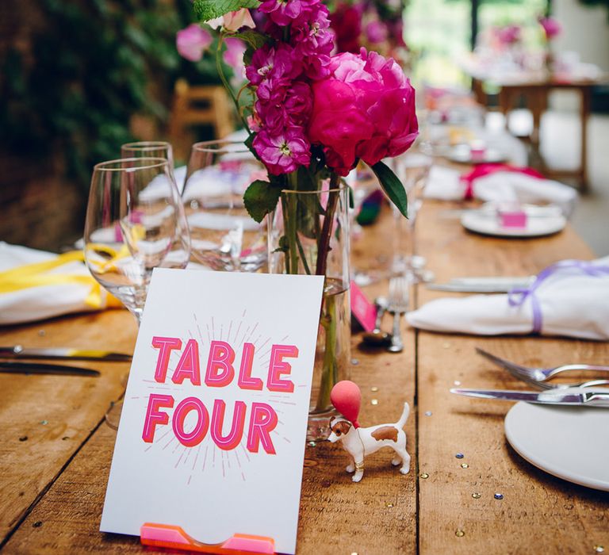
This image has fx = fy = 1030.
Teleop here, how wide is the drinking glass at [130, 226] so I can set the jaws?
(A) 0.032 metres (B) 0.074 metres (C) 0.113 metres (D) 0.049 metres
B
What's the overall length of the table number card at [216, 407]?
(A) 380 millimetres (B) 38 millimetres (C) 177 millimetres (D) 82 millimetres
C
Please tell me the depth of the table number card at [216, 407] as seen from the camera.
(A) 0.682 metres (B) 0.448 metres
A
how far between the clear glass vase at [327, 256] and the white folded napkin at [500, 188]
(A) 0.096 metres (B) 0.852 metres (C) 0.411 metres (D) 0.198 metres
B
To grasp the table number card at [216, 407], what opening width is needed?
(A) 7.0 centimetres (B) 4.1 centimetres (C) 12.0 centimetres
C
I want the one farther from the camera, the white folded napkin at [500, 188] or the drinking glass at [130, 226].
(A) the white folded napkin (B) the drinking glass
A
